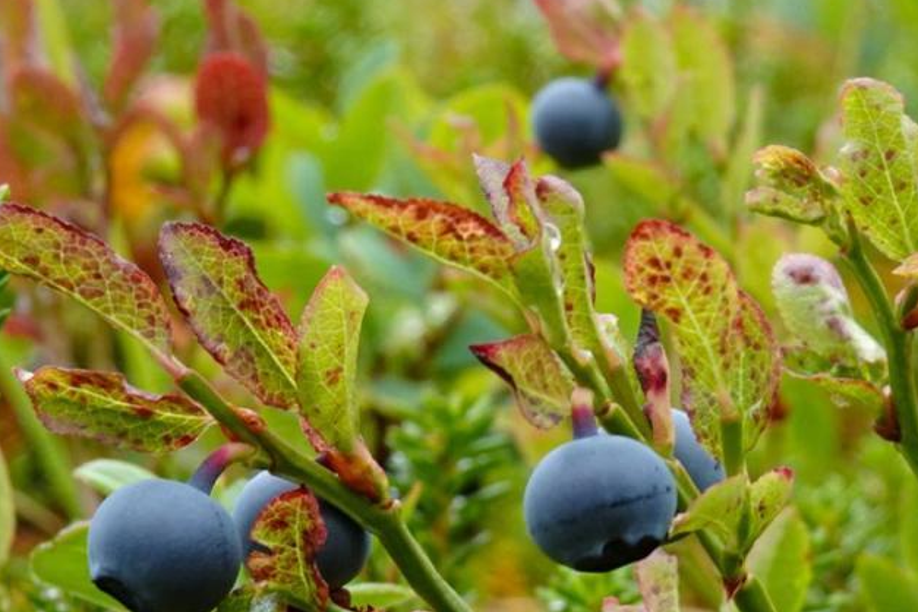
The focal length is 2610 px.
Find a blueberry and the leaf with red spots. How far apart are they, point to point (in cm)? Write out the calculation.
Blueberry: at (163, 549), depth: about 12.7 cm
Leaf with red spots: at (706, 328), depth: about 13.8 cm
Offset across the image: about 3.0 cm
Depth offset = 13.8 - 12.7 = 1.1 cm
Total distance = sqrt(offset across the image^2 + depth offset^2) = sqrt(3.0^2 + 1.1^2) = 3.2 cm
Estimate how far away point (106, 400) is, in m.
0.131
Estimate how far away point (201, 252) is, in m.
0.131
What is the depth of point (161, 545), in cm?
12.7
